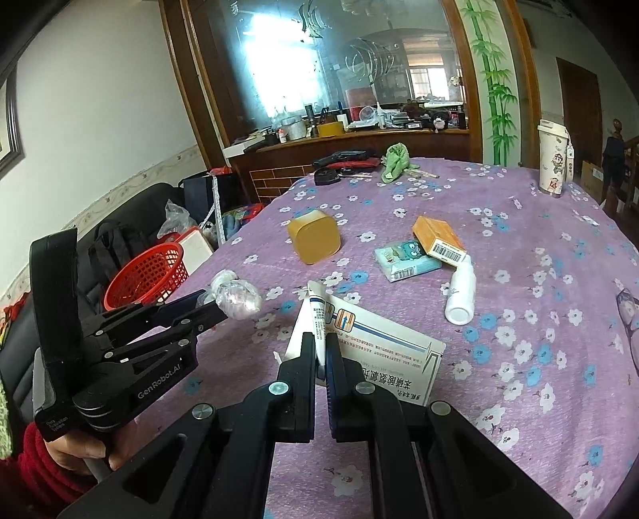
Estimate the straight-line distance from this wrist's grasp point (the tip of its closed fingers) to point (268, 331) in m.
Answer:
0.154

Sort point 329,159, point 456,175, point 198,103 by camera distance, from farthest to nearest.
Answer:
point 198,103 > point 329,159 > point 456,175

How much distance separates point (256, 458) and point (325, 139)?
1.003 meters

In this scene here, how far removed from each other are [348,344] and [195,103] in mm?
1688

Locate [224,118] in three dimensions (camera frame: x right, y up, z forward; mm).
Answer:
(-513, 889, 1112)

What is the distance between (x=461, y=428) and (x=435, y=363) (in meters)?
0.094

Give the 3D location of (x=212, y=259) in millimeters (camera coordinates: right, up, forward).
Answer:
(-194, 31, 435)

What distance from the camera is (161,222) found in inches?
45.46

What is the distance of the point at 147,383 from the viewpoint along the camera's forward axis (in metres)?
0.098

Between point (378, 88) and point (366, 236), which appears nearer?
point (366, 236)

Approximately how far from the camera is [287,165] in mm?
1060

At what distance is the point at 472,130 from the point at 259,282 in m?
0.864

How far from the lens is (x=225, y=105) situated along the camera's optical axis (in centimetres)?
108.5

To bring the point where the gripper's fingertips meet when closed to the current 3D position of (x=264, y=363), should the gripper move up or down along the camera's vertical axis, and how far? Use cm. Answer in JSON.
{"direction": "down", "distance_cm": 5.4}

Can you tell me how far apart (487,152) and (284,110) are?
3.279ft

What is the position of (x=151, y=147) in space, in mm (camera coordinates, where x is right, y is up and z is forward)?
(-1092, 858, 1194)

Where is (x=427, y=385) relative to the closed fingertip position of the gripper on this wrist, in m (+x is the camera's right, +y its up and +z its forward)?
(0.070, -0.033, 0.004)

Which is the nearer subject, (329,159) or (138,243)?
(329,159)

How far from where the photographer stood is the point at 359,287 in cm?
29.3

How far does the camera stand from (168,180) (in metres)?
1.366

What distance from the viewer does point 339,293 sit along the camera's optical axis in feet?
0.957

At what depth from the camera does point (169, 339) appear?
13.3 cm

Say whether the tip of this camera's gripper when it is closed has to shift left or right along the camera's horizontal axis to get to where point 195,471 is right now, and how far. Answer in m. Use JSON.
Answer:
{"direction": "left", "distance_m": 0.032}

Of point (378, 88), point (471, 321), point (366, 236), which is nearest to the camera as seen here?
point (471, 321)

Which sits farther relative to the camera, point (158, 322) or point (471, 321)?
point (471, 321)

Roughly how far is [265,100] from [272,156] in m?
0.406

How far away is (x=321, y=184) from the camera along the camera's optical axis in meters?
0.618
